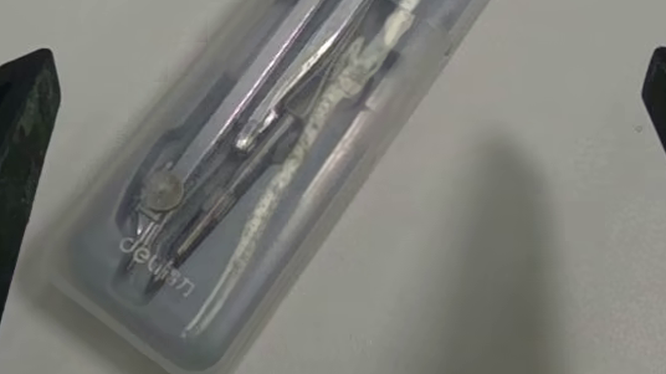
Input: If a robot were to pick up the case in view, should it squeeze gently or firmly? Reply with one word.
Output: Gently
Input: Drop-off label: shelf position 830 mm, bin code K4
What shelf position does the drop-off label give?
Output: 830 mm
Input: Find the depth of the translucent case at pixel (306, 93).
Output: 15.9 cm.
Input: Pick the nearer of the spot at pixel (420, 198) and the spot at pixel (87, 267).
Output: The spot at pixel (87, 267).
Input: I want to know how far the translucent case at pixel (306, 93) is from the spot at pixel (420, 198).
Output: 3.1 cm.
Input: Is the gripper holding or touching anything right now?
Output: No, the gripper's dark fingers are apart and not holding anything.
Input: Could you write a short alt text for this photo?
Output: A translucent case with a metal drawing compass inside lies on a pale surface between two dark gripper fingers.
